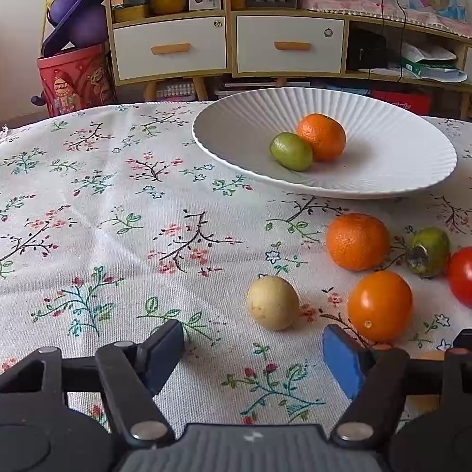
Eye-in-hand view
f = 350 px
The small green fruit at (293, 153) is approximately 3.6 cm in width.
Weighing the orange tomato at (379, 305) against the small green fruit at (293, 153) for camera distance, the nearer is the orange tomato.
